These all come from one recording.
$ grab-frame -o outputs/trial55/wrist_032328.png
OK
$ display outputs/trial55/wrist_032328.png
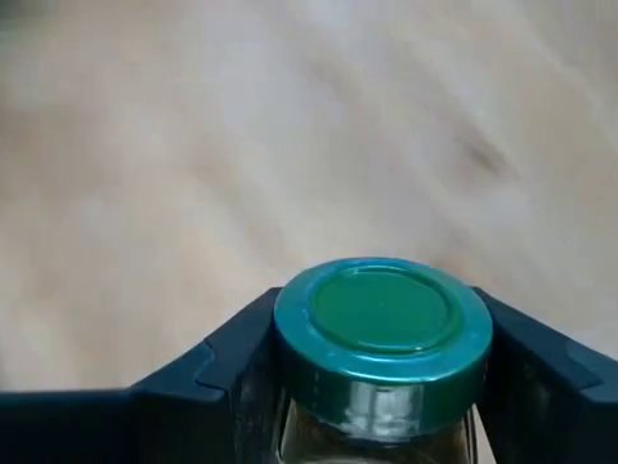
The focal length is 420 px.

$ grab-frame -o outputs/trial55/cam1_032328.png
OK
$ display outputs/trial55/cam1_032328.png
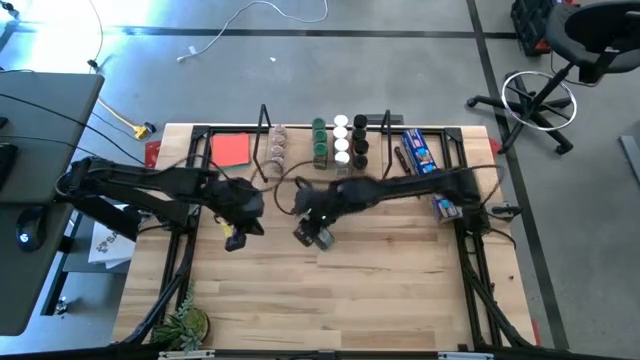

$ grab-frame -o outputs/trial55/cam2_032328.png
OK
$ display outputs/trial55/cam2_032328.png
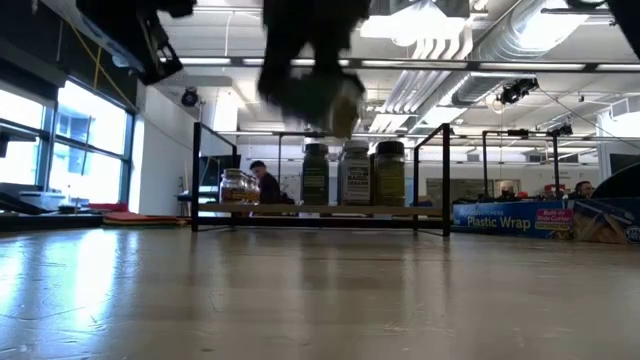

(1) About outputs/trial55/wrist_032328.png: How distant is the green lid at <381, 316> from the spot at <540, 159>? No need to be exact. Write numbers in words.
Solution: fifteen centimetres
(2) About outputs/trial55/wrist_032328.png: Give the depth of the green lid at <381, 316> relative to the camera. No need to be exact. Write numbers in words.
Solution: nine centimetres
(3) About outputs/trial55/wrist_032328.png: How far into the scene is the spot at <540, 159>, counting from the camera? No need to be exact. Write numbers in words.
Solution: nineteen centimetres
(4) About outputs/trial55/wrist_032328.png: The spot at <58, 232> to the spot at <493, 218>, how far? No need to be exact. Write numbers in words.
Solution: twenty-eight centimetres
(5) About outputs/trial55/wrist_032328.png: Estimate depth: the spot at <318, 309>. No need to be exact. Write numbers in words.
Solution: nine centimetres
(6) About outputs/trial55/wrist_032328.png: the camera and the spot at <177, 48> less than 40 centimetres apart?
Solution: yes
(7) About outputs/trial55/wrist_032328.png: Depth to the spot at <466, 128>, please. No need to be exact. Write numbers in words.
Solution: twenty-one centimetres
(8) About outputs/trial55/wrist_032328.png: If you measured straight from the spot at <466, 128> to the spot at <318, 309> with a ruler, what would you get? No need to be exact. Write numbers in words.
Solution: sixteen centimetres
